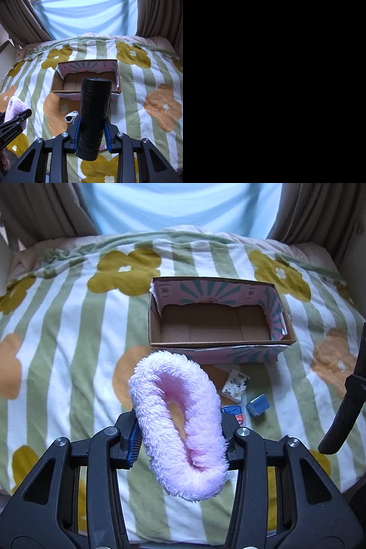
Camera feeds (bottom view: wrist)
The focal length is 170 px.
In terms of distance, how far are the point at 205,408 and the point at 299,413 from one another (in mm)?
401

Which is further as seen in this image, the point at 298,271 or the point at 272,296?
the point at 298,271

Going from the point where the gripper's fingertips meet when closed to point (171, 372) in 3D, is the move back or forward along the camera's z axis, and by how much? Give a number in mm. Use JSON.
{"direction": "back", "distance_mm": 37}

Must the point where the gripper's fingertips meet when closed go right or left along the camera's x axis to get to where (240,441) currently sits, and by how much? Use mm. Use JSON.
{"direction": "right", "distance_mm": 33}

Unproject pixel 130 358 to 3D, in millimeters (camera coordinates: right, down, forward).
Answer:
(-128, -20, 415)

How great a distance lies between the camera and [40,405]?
1.109 feet

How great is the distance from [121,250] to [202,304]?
46.0cm

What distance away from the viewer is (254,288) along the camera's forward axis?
1.305 ft

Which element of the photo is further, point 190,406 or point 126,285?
point 126,285

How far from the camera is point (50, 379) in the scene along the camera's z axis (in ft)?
1.236

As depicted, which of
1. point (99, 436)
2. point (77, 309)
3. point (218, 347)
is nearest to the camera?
point (99, 436)

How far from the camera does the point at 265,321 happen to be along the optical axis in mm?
453

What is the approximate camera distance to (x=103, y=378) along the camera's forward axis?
0.389 metres

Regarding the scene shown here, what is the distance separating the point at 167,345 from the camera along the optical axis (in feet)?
1.081

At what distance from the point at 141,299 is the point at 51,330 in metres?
0.320

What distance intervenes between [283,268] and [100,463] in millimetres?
786

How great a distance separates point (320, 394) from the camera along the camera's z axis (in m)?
0.372

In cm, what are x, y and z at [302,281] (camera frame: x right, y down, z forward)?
(48.4, -33.5, 51.2)

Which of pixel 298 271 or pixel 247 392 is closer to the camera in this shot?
pixel 247 392

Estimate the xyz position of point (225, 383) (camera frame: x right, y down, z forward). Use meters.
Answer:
(0.096, 0.040, 0.378)

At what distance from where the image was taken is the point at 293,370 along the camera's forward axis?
40.2cm

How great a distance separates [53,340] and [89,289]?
219mm

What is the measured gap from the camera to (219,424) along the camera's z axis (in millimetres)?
87

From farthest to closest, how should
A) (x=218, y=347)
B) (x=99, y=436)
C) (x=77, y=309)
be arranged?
(x=77, y=309)
(x=218, y=347)
(x=99, y=436)

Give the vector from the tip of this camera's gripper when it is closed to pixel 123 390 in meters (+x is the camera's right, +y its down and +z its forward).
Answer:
(-0.131, 0.022, 0.249)

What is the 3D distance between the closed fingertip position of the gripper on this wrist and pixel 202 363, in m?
0.274

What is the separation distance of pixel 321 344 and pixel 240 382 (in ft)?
1.093
